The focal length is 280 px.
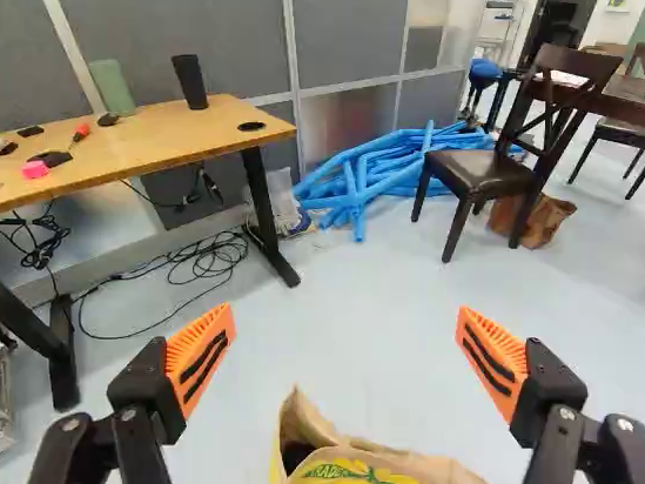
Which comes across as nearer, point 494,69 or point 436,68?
point 436,68

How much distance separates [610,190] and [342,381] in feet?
8.326

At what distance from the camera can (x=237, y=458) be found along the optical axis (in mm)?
818

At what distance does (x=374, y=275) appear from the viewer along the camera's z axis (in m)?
1.373

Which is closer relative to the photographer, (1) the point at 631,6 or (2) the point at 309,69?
(2) the point at 309,69

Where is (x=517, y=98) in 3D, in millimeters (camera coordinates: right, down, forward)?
(984, -727, 1361)

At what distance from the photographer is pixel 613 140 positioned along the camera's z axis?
1.866m

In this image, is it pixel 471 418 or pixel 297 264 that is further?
pixel 297 264

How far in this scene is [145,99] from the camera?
1.138 metres

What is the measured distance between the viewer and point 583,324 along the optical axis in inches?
43.12

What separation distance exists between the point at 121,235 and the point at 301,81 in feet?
3.754

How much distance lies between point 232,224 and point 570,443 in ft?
5.656

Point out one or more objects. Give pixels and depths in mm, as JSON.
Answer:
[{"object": "black cup", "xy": [190, 83], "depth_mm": 1038}, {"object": "floor", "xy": [345, 301], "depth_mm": 1253}, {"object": "green cup", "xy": [112, 88], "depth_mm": 1022}, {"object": "dark chair", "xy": [486, 172], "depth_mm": 1274}]

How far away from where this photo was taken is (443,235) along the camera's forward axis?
1603 mm

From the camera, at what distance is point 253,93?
1355 millimetres

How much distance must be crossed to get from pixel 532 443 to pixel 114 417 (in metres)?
0.161

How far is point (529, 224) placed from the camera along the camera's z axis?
146.0 cm

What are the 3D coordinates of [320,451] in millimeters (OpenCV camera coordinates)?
(-5, 429, 557)
